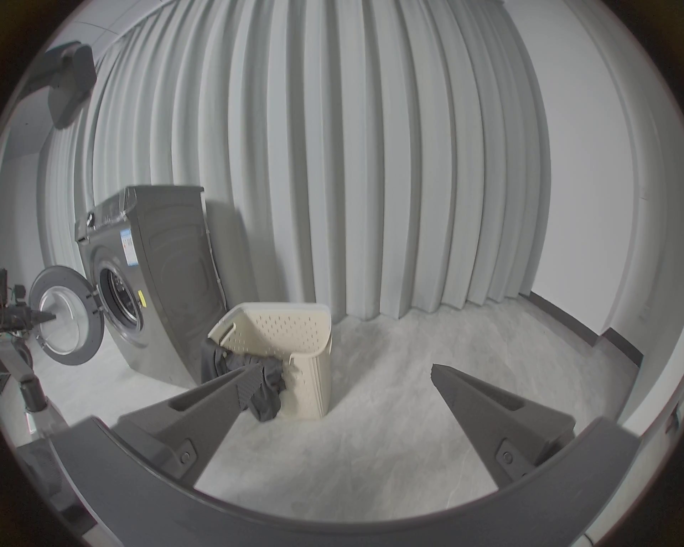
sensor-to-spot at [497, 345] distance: 81.1 cm
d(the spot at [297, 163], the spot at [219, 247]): 60.1 cm
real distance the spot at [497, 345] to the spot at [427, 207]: 88.1 cm
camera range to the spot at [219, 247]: 88.4 cm
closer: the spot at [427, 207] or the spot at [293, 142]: the spot at [293, 142]
